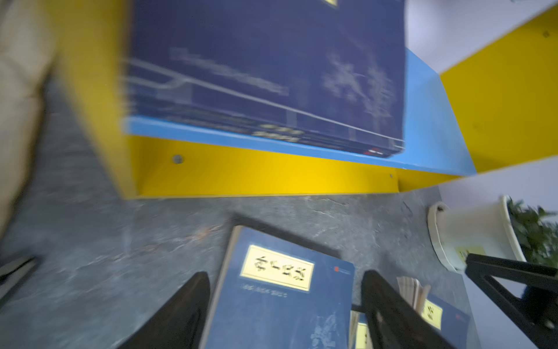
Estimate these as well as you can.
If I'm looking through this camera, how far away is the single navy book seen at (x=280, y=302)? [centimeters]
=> Estimated at 22.0 centimeters.
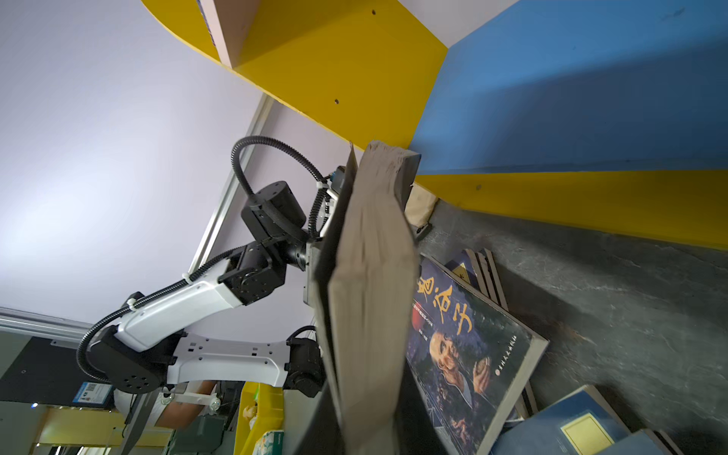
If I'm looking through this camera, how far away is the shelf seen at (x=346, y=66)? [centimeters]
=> Estimated at 34.7 centimeters.
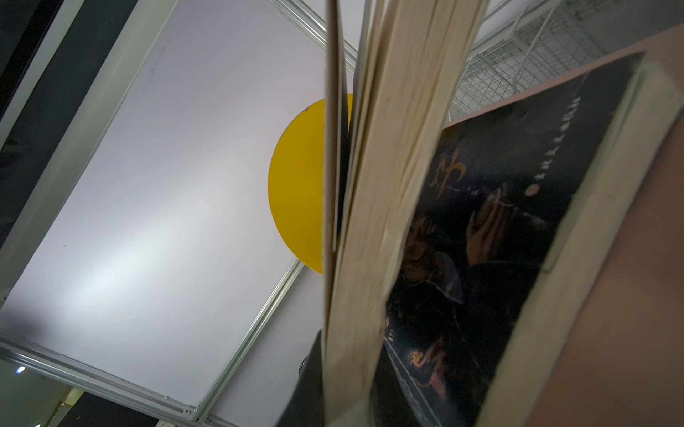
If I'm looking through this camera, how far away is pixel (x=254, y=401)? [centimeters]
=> Estimated at 71.9 centimeters.
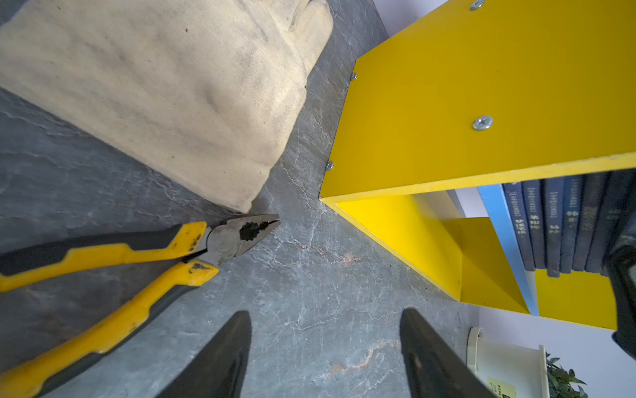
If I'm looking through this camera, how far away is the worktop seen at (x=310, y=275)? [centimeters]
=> Estimated at 20.8 centimeters.
